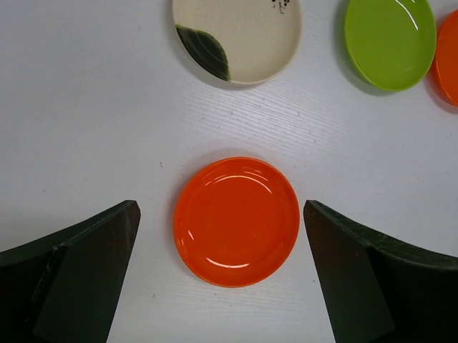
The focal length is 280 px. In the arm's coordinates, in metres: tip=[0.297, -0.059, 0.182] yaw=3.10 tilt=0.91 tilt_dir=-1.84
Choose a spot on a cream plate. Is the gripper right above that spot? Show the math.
Cream plate: at (244, 41)
Going straight down, the gripper lands at: (185, 189)
Offset right in the image ≈ 0.070 m
Offset up in the image ≈ 0.169 m
Image right, in the arm's axes = (cos(yaw), sin(yaw)) = (cos(3.10), sin(3.10)) = (-0.999, 0.042)
Image up, in the arm's axes = (-sin(yaw), cos(yaw)) = (-0.042, -0.999)
Move = offset right × image right + offset up × image up = 0.070 × (-0.999, 0.042) + 0.169 × (-0.042, -0.999) = (-0.077, -0.166) m
New position = tip + move = (0.297, -0.059) + (-0.077, -0.166) = (0.220, -0.225) m
Distance to move = √((-0.077)² + (-0.166)²) = 0.183 m
Lined up (within 0.02 m)? 0.183 ≥ 0.02, so no
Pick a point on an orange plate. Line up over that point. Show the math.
Orange plate: at (236, 224)
Going straight down, the gripper lands at: (185, 189)
Offset right in the image ≈ 0.060 m
Offset up in the image ≈ -0.043 m
Image right, in the arm's axes = (cos(yaw), sin(yaw)) = (cos(3.10), sin(3.10)) = (-0.999, 0.042)
Image up, in the arm's axes = (-sin(yaw), cos(yaw)) = (-0.042, -0.999)
Move = offset right × image right + offset up × image up = 0.060 × (-0.999, 0.042) + (-0.043) × (-0.042, -0.999) = (-0.058, 0.045) m
New position = tip + move = (0.297, -0.059) + (-0.058, 0.045) = (0.239, -0.014) m
Distance to move = √((-0.058)² + 0.045²) = 0.073 m
Lined up already (within 0.02 m)? 0.073 ≥ 0.02, so no
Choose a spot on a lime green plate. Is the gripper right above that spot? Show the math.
Lime green plate: at (390, 33)
Going straight down, the gripper lands at: (185, 189)
Offset right in the image ≈ 0.276 m
Offset up in the image ≈ 0.203 m
Image right, in the arm's axes = (cos(yaw), sin(yaw)) = (cos(3.10), sin(3.10)) = (-0.999, 0.042)
Image up, in the arm's axes = (-sin(yaw), cos(yaw)) = (-0.042, -0.999)
Move = offset right × image right + offset up × image up = 0.276 × (-0.999, 0.042) + 0.203 × (-0.042, -0.999) = (-0.284, -0.191) m
New position = tip + move = (0.297, -0.059) + (-0.284, -0.191) = (0.013, -0.250) m
Distance to move = √((-0.284)² + (-0.191)²) = 0.342 m
Lined up (within 0.02 m)? 0.342 ≥ 0.02, so no
